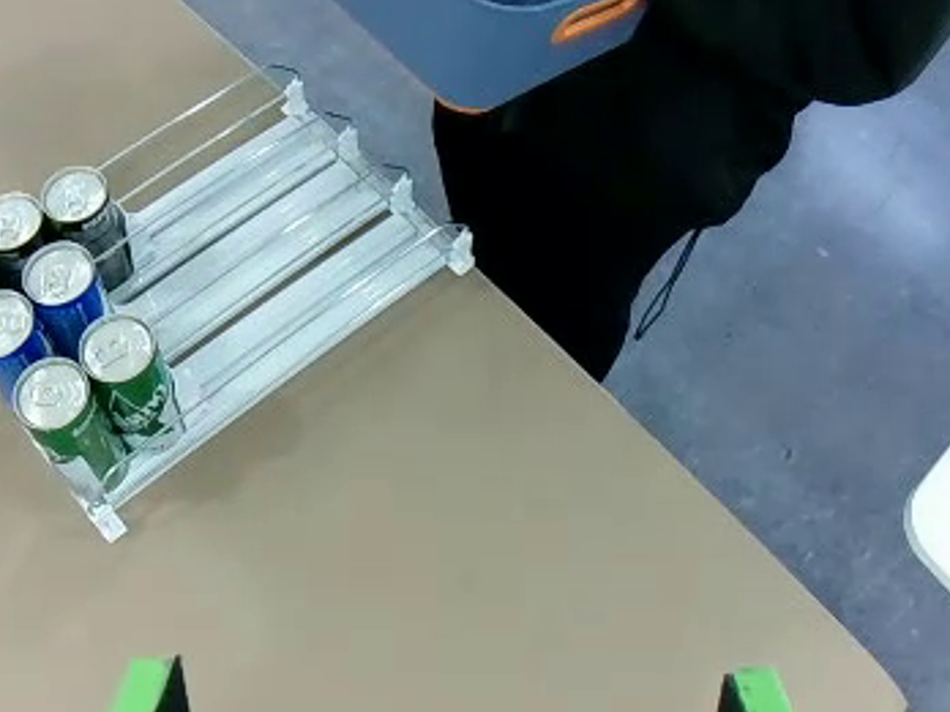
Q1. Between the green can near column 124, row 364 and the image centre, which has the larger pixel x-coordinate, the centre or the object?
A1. The centre.

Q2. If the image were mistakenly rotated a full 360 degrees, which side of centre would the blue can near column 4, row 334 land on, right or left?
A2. Left.

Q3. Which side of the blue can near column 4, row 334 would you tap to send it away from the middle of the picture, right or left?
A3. Right.

